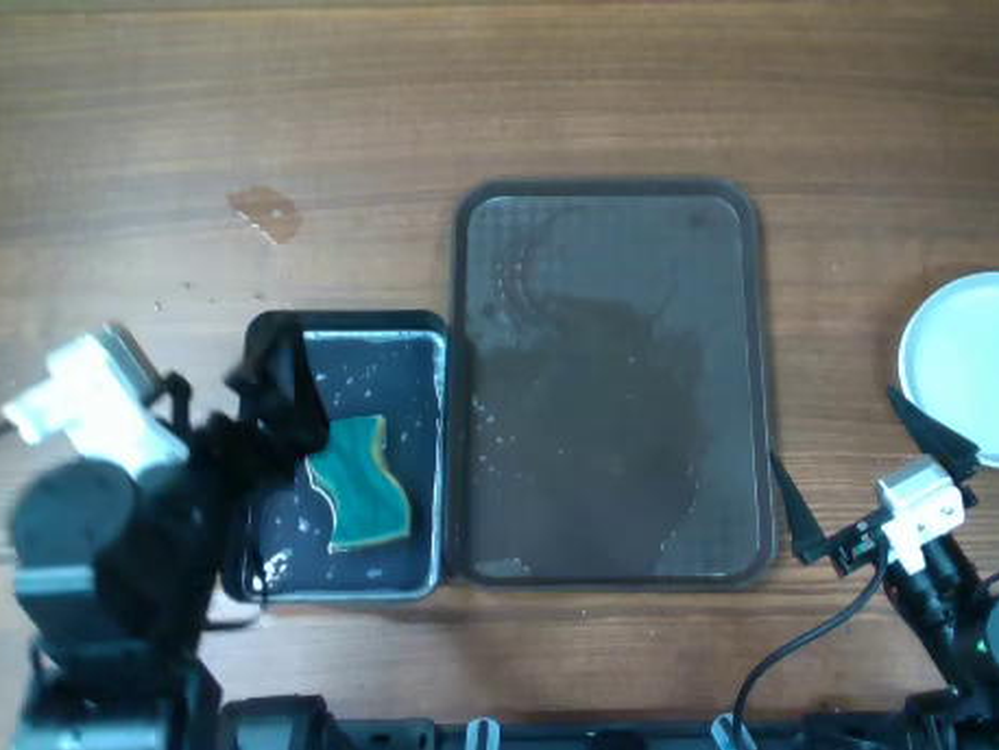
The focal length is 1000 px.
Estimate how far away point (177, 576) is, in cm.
51.3
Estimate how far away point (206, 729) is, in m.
0.486
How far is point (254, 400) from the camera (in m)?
0.560
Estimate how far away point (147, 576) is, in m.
0.470
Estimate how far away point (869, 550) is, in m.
0.674
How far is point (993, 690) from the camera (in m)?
0.616
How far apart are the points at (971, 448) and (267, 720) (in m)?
0.522
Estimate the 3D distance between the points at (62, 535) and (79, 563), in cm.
1.9
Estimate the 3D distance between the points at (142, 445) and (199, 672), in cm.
14.6
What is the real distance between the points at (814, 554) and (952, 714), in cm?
13.2
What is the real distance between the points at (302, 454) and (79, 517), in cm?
15.7
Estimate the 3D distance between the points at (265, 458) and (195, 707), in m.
0.142
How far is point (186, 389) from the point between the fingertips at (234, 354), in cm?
4.9
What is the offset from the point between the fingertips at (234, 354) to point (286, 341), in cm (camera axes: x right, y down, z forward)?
4.4, -0.7, -3.4
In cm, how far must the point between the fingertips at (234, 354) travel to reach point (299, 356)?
5.8
